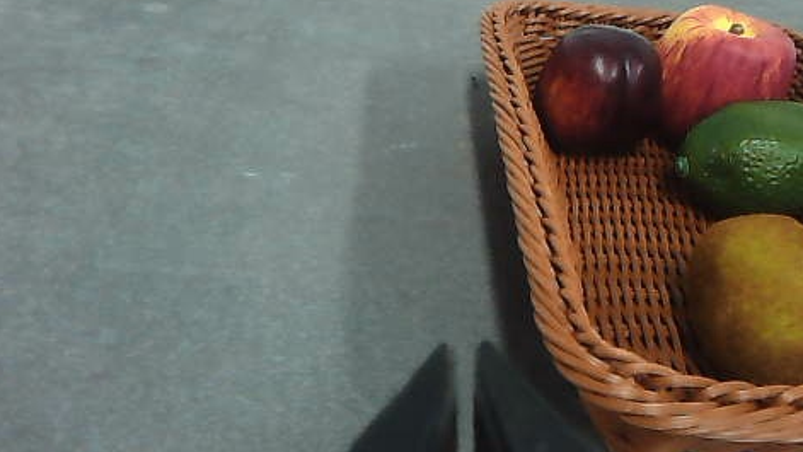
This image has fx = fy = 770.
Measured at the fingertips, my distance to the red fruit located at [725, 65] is 11.6 inches.
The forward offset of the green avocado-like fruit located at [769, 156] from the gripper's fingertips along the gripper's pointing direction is 8.5 inches.
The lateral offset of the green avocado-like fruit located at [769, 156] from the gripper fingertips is 5.2 inches to the right.
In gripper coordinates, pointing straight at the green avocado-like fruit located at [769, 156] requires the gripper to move down.
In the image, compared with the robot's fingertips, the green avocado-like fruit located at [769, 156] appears higher.
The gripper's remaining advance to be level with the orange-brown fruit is 4.8 inches.
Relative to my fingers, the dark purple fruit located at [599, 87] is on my right.
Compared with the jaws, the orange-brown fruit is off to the right.
